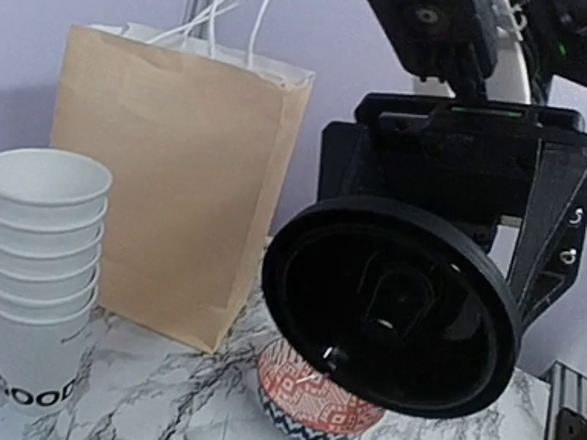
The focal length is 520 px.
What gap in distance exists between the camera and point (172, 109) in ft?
1.358

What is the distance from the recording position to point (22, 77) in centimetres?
57.5

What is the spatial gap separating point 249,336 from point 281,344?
0.087 metres

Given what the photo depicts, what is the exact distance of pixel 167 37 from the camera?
46.4cm

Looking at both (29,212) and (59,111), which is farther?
(59,111)

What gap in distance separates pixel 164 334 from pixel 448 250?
41.1 cm

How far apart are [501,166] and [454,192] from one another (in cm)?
2.8

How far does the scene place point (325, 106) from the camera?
76.5 centimetres

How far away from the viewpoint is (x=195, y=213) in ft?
1.451

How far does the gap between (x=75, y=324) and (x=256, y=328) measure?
0.255 meters

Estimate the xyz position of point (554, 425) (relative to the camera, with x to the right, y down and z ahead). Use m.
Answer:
(0.317, 0.239, 0.534)

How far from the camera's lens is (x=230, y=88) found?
1.311 ft

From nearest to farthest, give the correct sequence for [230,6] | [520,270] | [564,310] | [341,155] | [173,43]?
1. [520,270]
2. [341,155]
3. [173,43]
4. [564,310]
5. [230,6]

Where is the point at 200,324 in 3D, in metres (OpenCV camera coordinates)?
(-0.089, 0.100, 0.483)

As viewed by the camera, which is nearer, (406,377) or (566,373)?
(406,377)

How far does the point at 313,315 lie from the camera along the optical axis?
18.4cm

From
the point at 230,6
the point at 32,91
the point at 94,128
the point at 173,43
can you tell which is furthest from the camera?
the point at 230,6

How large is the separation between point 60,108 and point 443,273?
0.400 m

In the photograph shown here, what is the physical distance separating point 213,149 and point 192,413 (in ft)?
0.733

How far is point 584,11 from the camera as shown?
9.06 inches

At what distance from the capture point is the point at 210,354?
49.0 cm

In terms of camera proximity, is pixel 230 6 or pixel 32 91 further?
pixel 230 6

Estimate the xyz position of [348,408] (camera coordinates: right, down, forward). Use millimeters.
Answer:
(50, 162, 427)
